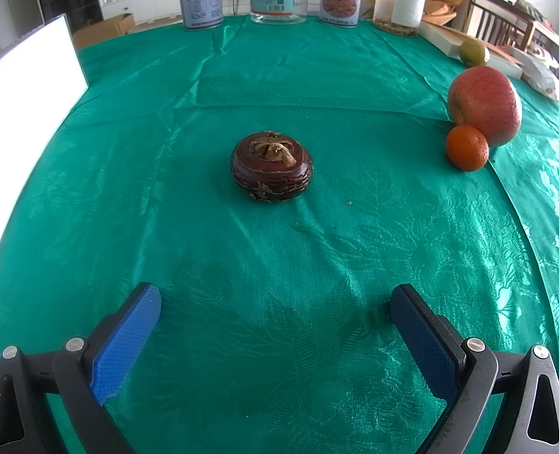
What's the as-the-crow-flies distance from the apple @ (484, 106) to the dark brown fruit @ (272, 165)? ~0.160 metres
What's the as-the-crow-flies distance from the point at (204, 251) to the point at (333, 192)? ~0.075 metres
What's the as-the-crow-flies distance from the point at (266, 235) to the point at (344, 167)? ~0.065 metres
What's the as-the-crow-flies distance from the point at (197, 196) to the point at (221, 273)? ~0.048 metres
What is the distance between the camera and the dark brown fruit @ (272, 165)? ~0.130 metres
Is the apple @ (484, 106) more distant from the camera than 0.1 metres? yes
